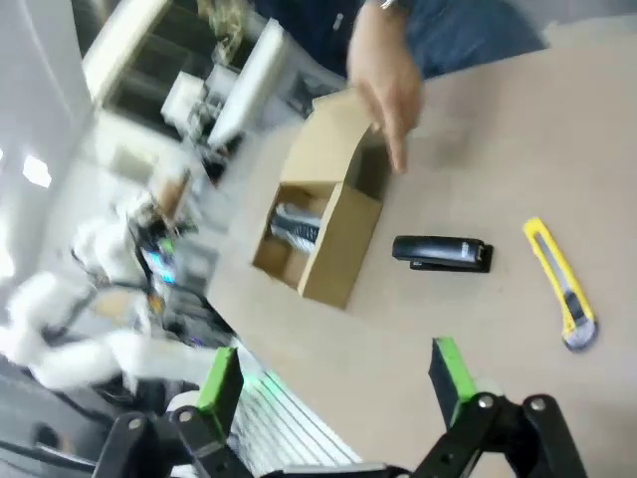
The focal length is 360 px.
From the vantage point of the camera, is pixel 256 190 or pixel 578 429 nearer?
pixel 578 429

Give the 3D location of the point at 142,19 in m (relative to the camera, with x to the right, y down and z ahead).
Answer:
(-2.858, -3.691, 4.545)

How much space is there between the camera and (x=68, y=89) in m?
3.220

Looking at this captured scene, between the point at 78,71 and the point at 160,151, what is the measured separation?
2.243m

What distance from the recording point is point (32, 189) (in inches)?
132.59

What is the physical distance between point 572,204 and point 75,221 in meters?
6.161

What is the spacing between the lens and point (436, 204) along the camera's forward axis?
47.5 centimetres

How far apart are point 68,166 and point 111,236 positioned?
506.0 cm

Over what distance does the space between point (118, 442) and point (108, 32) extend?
638.5 centimetres

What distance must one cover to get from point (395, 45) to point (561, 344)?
1.220 feet

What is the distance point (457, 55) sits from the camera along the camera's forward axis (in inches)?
22.95

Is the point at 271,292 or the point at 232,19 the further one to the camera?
the point at 232,19

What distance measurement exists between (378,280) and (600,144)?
35.2 cm

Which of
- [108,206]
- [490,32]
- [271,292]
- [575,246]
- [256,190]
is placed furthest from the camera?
[108,206]

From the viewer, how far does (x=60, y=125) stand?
350.0 centimetres

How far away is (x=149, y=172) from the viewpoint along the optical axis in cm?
537.7

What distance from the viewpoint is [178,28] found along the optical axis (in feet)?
16.745

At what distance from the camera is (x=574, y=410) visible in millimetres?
245

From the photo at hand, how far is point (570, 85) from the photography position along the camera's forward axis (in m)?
0.332

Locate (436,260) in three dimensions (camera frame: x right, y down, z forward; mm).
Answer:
(135, 15, 401)

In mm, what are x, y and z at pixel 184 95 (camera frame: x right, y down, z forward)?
(-1823, -2060, 4376)

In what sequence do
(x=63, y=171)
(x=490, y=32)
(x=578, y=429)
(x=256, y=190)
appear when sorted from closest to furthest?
(x=578, y=429)
(x=490, y=32)
(x=256, y=190)
(x=63, y=171)

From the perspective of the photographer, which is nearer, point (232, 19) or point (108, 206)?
point (232, 19)
